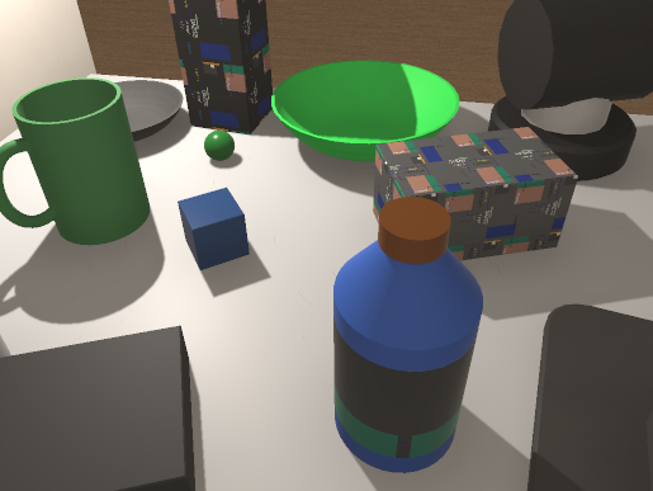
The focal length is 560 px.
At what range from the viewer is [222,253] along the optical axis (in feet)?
1.392

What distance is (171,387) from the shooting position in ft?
1.010

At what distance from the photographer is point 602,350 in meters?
0.354

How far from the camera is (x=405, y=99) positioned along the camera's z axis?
597 millimetres

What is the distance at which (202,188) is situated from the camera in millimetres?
508

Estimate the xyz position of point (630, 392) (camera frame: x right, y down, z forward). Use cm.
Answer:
(17.2, 8.3, 33.1)

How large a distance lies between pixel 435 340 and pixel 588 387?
14.6 cm

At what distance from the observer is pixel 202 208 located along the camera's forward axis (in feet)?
1.370

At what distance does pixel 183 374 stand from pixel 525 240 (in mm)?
268

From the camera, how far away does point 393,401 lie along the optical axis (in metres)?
0.266

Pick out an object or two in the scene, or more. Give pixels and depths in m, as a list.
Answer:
- mug [76,161]: 0.399 m
- bowl [363,105]: 0.609 m
- box [218,13]: 0.503 m

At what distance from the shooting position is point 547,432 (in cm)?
31.3

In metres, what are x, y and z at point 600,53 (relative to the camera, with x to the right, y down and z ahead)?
(0.217, -0.153, 0.444)
